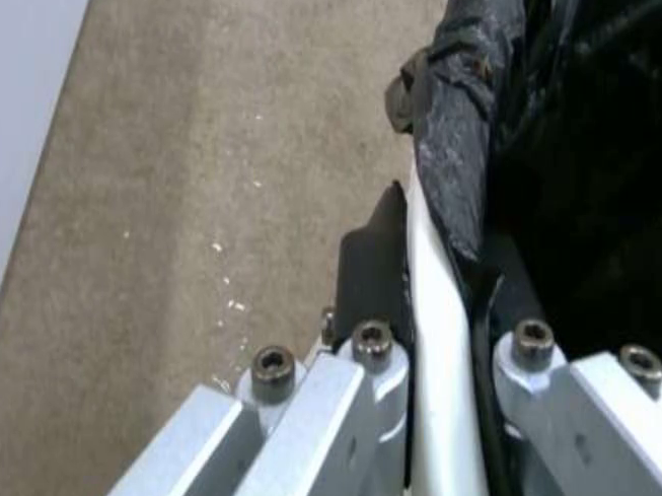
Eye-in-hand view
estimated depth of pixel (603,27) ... 15.2 centimeters
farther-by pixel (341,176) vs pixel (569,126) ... 39.0 centimeters
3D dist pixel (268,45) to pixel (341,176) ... 18.3 centimeters
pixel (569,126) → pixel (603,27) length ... 2.7 centimeters
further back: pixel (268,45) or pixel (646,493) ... pixel (268,45)
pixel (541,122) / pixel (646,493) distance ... 11.9 centimeters
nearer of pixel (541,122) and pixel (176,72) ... pixel (541,122)
